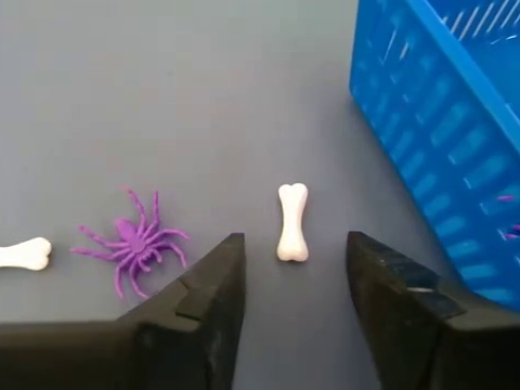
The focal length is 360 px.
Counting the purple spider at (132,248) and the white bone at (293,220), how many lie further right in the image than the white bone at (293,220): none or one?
none
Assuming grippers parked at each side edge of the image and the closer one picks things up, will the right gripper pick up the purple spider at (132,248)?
no
